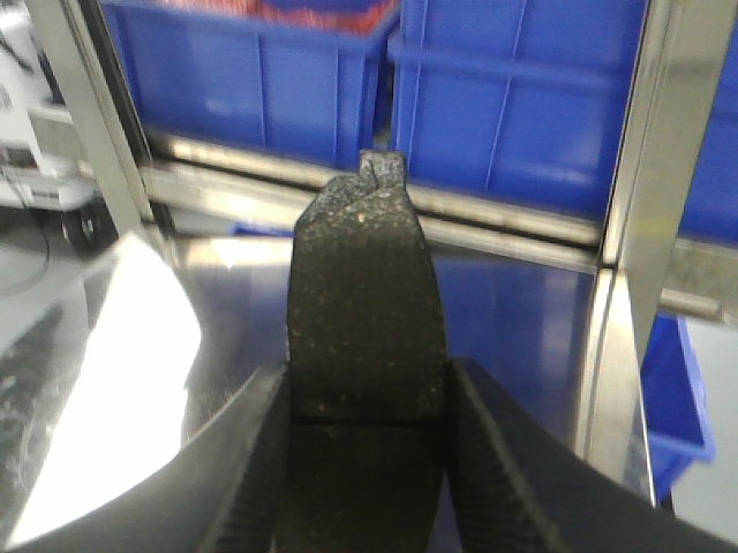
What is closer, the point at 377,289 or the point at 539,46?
the point at 377,289

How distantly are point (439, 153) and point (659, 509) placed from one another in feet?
2.17

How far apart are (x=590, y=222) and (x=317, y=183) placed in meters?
0.33

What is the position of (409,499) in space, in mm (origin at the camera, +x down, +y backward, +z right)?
(49, -117, 9)

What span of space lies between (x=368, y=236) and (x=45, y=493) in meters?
0.44

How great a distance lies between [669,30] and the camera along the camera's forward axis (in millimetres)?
475

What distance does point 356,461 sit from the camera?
4.48 inches

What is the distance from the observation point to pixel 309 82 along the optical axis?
0.71 metres

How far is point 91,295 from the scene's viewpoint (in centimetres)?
65.1

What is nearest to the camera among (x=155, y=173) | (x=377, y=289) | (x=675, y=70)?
(x=377, y=289)

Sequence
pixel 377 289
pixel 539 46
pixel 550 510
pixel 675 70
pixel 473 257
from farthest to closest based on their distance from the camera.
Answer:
pixel 473 257 > pixel 539 46 > pixel 675 70 > pixel 377 289 > pixel 550 510

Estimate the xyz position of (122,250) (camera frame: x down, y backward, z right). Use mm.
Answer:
(-10, -727, -309)

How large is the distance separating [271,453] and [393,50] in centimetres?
61.2

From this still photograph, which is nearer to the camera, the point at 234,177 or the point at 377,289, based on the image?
the point at 377,289

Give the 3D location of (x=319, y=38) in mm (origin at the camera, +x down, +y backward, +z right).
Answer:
(-252, -656, -54)

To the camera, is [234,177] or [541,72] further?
[234,177]

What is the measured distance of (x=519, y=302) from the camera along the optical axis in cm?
59.1

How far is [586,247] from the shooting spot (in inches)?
26.18

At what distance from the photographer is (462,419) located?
101mm

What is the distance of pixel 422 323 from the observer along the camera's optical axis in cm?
11.6

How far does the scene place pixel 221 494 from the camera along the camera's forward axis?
0.07m

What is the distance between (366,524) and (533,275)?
541 millimetres

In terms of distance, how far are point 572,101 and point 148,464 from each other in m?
0.54
